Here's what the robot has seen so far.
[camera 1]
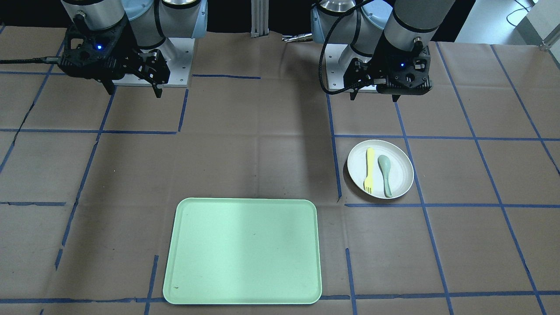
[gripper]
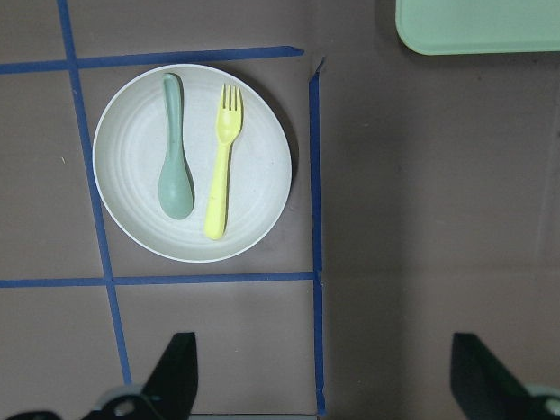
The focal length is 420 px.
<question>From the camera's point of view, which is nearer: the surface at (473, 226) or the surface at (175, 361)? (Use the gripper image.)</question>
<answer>surface at (175, 361)</answer>
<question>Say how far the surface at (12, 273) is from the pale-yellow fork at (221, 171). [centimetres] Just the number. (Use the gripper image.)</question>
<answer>28.2</answer>
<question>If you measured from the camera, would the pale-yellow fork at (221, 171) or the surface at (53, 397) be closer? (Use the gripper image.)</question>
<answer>pale-yellow fork at (221, 171)</answer>
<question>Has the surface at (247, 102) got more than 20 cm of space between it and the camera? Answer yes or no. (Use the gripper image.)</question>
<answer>Yes.</answer>
